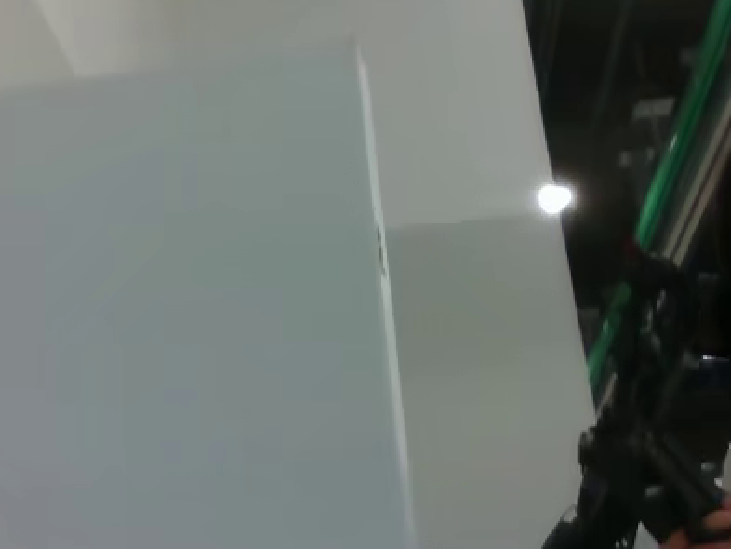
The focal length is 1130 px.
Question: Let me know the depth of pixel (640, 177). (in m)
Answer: 5.43

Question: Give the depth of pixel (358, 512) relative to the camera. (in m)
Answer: 0.86

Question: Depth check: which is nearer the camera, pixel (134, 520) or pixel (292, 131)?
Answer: pixel (134, 520)

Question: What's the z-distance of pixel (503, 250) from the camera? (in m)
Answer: 2.10

